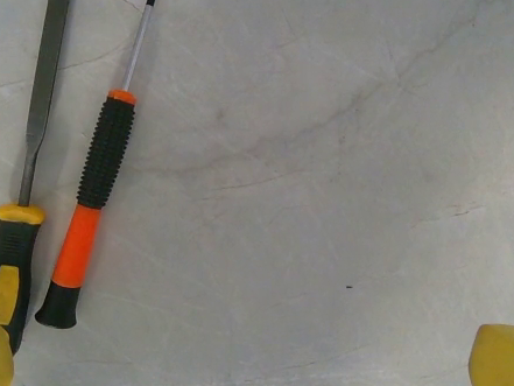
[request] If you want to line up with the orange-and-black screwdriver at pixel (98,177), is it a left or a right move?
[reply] Left, that's it.
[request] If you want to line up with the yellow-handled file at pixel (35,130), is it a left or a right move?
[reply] Left, that's it.
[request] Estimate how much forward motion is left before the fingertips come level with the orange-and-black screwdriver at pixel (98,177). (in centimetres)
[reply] Looks like 8.9 centimetres.
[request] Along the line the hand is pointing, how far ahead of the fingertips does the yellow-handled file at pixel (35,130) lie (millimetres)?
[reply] That'd be 100 millimetres.
